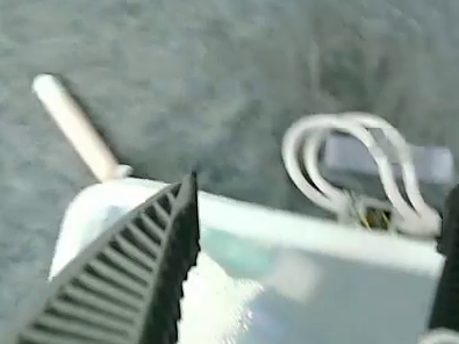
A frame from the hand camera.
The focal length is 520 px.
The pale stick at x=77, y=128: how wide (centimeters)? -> Best guess: 1.4 centimeters.
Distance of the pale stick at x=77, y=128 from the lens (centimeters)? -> Somewhere near 26.0 centimeters.
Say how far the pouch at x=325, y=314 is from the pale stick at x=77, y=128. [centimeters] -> About 15.1 centimeters apart.
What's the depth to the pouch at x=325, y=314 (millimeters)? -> Around 252 millimeters.
